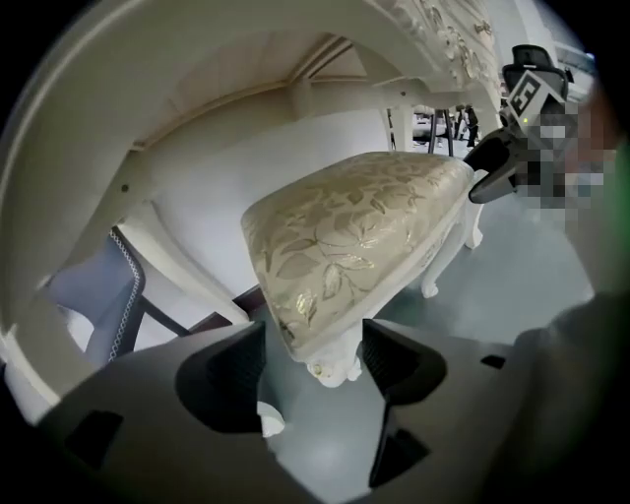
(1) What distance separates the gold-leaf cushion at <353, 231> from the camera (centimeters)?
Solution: approx. 9.4 centimeters
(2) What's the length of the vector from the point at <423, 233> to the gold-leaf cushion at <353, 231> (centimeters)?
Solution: approx. 5.8 centimeters
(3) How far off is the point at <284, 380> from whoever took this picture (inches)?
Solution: approx. 13.0 inches
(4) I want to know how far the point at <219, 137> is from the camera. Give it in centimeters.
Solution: approx. 28.0 centimeters
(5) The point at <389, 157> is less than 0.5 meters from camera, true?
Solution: yes
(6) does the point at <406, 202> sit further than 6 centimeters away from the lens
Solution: yes
